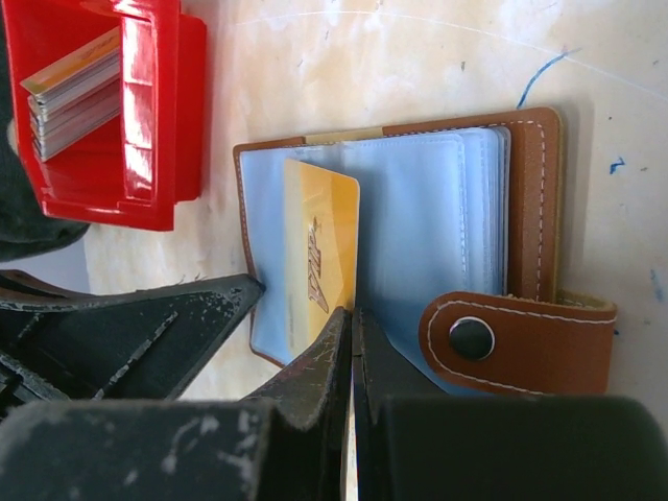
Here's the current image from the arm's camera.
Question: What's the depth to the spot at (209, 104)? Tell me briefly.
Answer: Estimated at 25.7cm.

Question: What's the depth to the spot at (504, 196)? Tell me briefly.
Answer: Estimated at 10.5cm.

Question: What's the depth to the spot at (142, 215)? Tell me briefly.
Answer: Estimated at 24.8cm.

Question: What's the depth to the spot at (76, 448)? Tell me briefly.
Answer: Estimated at 3.3cm.

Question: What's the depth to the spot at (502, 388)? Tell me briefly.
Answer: Estimated at 9.9cm.

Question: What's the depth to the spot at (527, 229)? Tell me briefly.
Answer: Estimated at 10.2cm.

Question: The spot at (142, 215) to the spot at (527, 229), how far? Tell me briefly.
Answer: Roughly 20.8cm.

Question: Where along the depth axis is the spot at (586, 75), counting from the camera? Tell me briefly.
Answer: I'd estimate 9.4cm.

